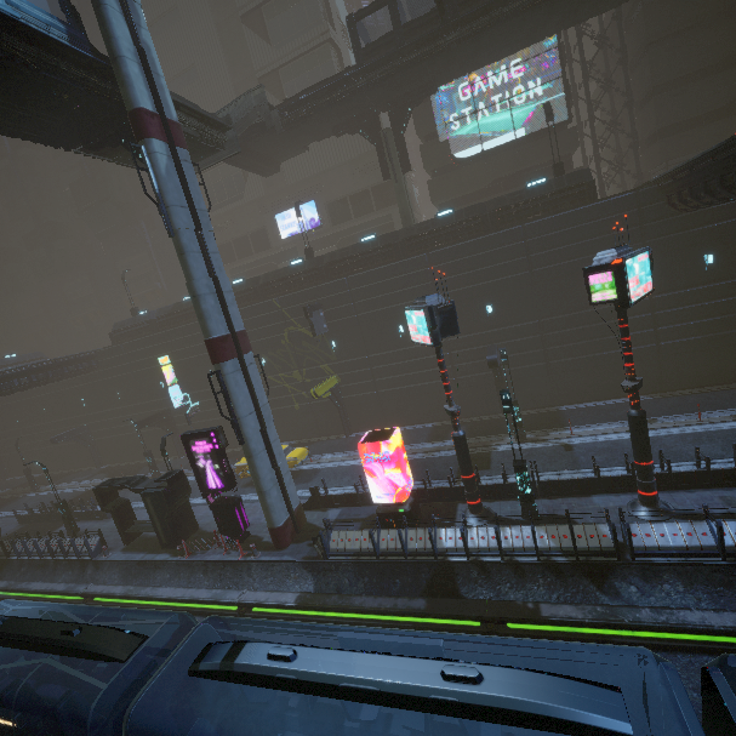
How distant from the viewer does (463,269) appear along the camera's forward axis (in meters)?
25.6

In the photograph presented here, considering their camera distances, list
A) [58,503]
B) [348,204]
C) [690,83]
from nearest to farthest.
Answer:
1. [58,503]
2. [690,83]
3. [348,204]

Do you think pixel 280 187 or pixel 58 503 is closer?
pixel 58 503

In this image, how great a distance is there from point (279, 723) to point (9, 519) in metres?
39.0

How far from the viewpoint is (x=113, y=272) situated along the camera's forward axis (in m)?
54.0

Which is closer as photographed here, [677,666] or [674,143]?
[677,666]

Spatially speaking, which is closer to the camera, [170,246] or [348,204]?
[348,204]

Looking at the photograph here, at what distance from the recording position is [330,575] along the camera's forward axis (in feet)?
53.0

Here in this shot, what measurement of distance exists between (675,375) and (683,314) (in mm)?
3673

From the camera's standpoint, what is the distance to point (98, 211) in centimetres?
4805

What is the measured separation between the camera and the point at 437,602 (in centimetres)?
1333

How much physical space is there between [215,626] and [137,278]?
50668 mm

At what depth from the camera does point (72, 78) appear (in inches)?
545

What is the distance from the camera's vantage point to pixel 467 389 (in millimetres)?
27740

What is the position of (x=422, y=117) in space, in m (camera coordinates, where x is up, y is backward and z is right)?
(21.67, -33.62, 4.68)

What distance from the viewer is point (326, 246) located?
43816mm

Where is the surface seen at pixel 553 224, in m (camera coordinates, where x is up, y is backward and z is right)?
(8.55, -23.40, 11.06)

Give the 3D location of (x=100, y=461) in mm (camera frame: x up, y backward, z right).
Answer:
(-10130, -41589, -29128)

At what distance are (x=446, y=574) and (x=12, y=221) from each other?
70965 millimetres

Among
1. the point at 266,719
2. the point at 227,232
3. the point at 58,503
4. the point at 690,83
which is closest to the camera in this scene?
the point at 266,719

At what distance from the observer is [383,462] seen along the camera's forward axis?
24419 millimetres

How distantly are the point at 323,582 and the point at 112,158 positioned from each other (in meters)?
22.8

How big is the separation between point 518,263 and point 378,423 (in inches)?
597
